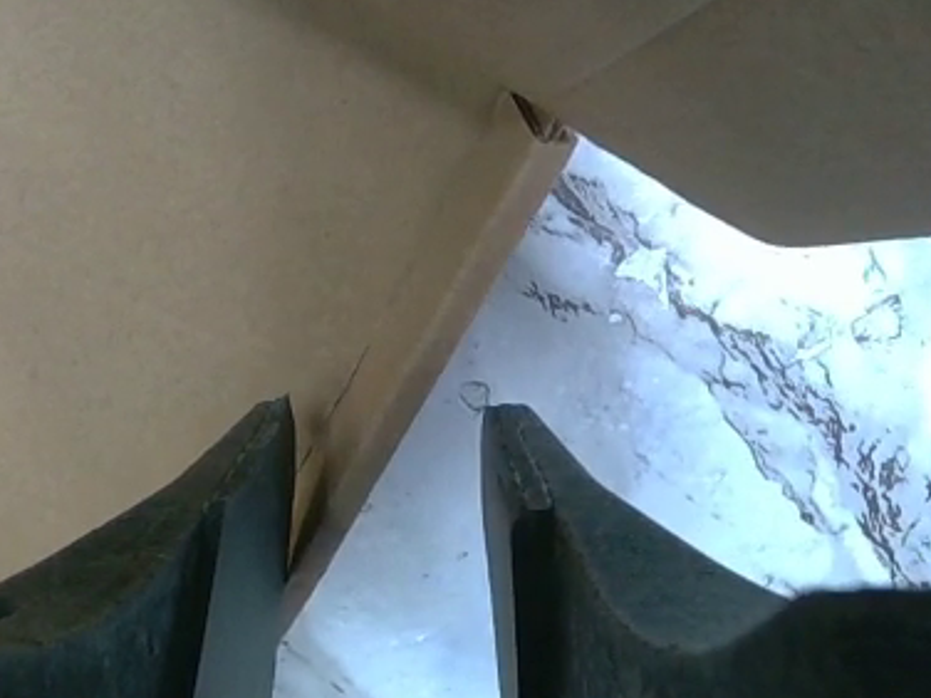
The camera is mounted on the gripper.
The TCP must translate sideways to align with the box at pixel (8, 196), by sixty-one millimetres to the left.
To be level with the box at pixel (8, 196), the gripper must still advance thirty-three millimetres.
